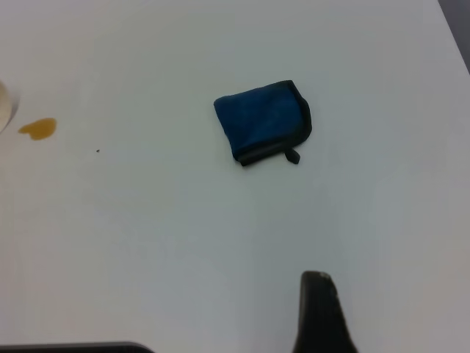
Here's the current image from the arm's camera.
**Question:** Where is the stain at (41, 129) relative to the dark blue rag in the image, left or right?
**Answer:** left

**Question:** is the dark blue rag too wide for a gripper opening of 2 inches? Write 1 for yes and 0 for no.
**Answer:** 1

